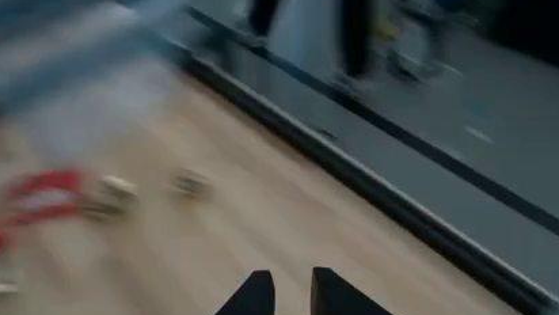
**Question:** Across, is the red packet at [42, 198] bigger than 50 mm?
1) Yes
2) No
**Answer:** 1)

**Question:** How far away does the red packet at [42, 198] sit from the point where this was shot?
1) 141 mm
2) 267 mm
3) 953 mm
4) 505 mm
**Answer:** 4)

